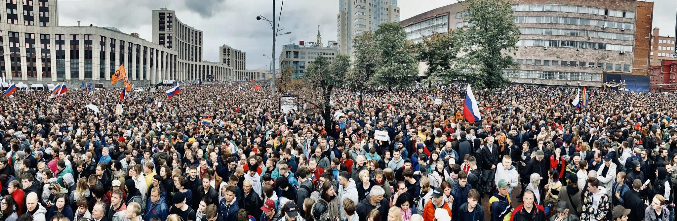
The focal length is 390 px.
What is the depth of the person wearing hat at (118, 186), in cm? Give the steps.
Edges: (106, 192), (126, 192)
Actual span ≈ 31.9 cm
Span in the image = 126 − 106 = 20 px
Distance = focal length × actual span ÷ span in the image = 390 × 31.9 ÷ 20 = 622.0 cm
